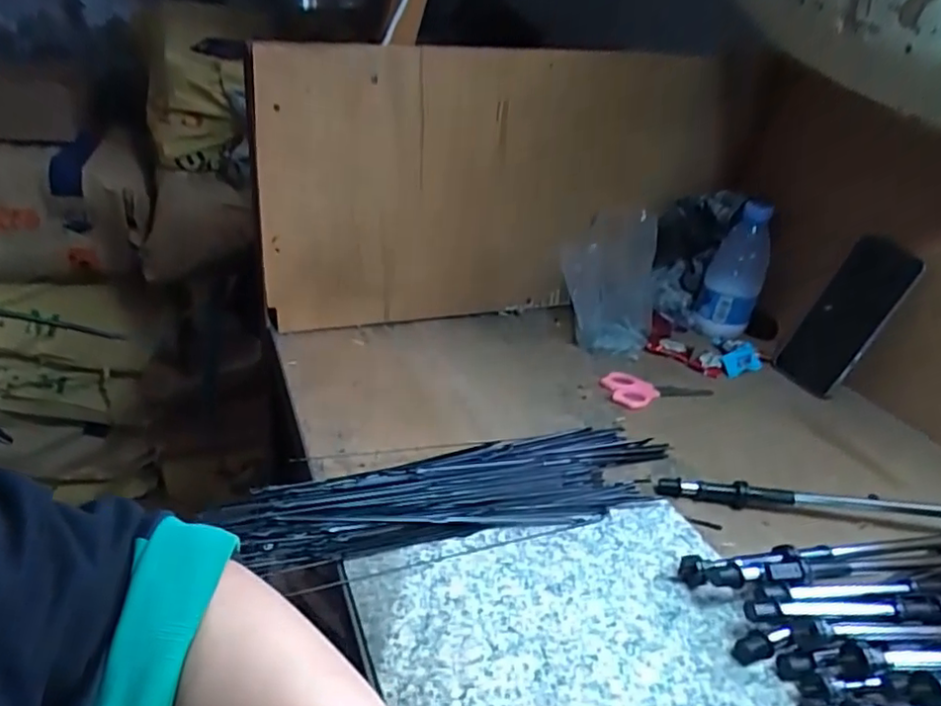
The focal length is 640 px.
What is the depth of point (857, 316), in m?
0.652
